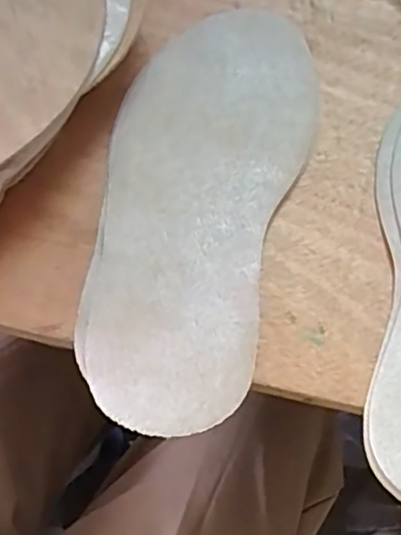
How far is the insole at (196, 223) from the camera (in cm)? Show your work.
Edges: (248, 9), (136, 432)
Real size ≈ 22.6 cm
Apparent size = √((248 - 136)² + (432 - 9)²) = 438 px
Focal length ≈ 640 px
Depth = focal length · real size / apparent size = 640 · 22.6 / 438 = 33.0 cm
